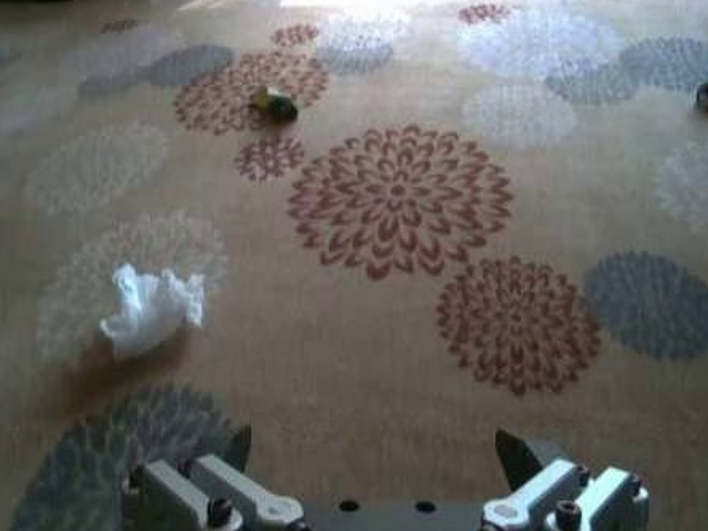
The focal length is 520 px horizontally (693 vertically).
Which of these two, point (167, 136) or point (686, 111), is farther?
point (167, 136)

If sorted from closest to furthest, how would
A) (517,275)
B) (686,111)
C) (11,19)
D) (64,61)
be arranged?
(517,275)
(686,111)
(64,61)
(11,19)

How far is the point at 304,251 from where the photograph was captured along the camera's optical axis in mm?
1236

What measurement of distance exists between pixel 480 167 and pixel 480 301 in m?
0.44

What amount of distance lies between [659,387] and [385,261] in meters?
0.56

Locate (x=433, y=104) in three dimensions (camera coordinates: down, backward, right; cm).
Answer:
(-38.9, -168.7, 25.7)

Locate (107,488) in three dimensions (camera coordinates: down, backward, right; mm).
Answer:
(279, -855, -411)

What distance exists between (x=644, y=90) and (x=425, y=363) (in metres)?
1.14

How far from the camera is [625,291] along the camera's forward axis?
1048 millimetres

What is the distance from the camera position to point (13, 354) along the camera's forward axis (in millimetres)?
1094

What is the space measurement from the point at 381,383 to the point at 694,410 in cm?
51.9

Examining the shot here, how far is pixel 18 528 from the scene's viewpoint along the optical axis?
820 millimetres

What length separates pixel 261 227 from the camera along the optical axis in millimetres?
1322

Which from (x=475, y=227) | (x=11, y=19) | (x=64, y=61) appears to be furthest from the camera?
(x=11, y=19)

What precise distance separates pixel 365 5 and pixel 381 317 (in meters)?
1.70

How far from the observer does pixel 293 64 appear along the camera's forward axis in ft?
6.70

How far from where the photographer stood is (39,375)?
3.437ft

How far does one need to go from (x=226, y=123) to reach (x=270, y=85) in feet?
0.87

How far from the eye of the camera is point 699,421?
33.00 inches

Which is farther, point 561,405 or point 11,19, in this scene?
point 11,19

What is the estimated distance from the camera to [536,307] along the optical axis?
1.04 m

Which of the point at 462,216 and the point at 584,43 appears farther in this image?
the point at 584,43

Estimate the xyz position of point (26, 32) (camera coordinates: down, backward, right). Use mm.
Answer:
(-945, -2782, -1776)
